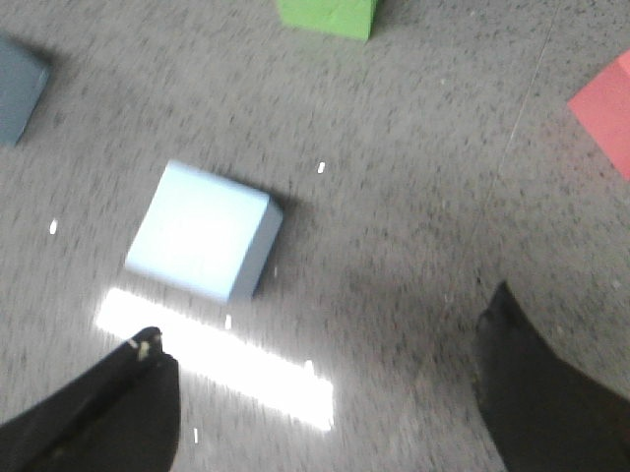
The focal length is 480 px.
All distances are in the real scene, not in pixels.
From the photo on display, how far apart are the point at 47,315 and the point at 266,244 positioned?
0.150m

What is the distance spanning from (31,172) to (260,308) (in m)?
0.180

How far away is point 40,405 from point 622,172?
328 millimetres

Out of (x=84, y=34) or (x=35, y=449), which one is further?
(x=84, y=34)

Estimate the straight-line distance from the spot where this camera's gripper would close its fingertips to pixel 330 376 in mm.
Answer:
188

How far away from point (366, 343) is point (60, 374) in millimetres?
191

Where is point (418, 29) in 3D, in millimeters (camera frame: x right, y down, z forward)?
(71, -131, 325)

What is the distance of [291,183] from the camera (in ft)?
1.029

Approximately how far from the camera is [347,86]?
32.2 cm

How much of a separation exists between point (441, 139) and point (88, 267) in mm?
242

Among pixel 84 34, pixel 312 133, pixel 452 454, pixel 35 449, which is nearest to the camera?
pixel 35 449

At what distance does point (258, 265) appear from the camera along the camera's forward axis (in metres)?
0.289

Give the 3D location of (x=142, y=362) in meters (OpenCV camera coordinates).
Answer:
(-0.034, 0.027, 0.097)

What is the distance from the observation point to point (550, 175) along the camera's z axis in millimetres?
305

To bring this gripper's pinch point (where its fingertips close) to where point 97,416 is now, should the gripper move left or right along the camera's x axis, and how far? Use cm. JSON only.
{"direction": "left", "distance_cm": 3.8}

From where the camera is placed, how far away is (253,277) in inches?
11.27

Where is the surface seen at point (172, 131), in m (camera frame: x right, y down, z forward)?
(-0.093, -0.062, 0.324)

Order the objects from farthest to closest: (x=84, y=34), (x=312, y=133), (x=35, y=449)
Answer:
(x=84, y=34) → (x=312, y=133) → (x=35, y=449)

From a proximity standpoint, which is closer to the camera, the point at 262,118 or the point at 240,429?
the point at 240,429

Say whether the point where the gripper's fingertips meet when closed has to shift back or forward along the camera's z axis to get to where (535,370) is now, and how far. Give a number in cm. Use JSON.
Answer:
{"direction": "back", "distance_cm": 2.9}

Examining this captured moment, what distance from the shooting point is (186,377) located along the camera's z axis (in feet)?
0.982

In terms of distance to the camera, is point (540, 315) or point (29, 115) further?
point (29, 115)

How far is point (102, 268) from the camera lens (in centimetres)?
31.3

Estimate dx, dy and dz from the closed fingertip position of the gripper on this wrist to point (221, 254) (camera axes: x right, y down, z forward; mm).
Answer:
(-49, -17, 132)

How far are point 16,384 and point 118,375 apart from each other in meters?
0.272

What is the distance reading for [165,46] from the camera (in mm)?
335

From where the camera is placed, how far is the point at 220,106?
0.325 m
